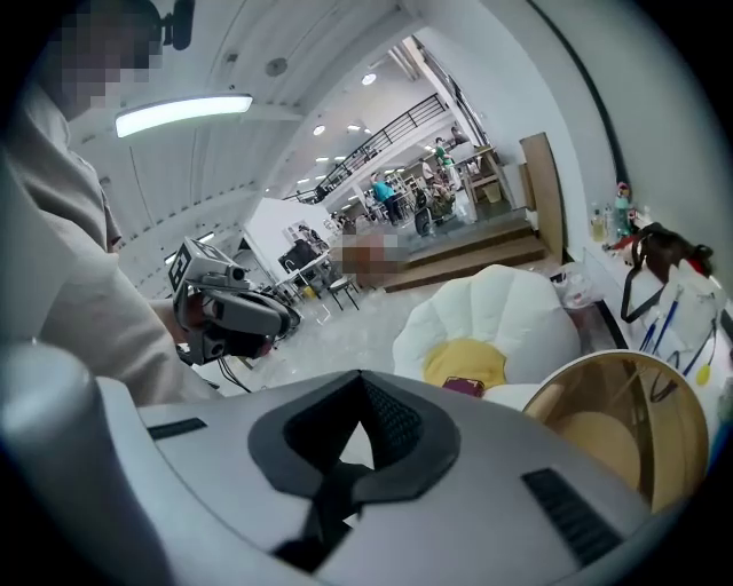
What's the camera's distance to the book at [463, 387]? Approximately 57.5cm.
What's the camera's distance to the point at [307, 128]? Approximately 201.1cm.
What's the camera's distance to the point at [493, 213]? Approximately 189.1cm.
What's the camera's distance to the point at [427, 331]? Approximately 96.2cm.
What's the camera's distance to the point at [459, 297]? Approximately 90.8cm.
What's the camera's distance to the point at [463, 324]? Approximately 87.6cm.
